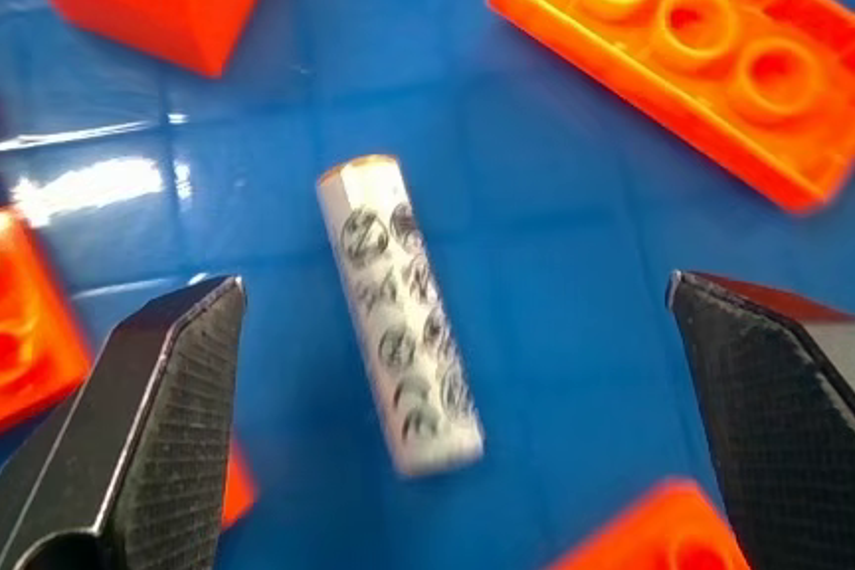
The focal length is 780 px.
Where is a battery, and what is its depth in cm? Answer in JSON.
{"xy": [400, 313], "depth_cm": 11.8}
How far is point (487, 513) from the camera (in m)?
0.121
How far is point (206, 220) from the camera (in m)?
0.132
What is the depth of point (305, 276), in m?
0.131
